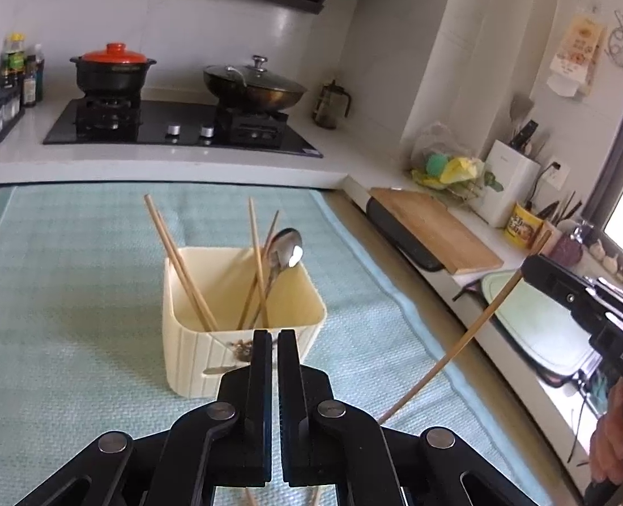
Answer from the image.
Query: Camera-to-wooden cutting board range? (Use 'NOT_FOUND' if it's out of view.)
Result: 78.1cm
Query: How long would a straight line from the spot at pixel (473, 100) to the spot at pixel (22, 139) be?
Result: 132.1cm
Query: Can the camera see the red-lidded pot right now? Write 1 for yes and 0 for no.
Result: 1
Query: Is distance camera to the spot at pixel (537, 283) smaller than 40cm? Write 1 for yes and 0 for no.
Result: 1
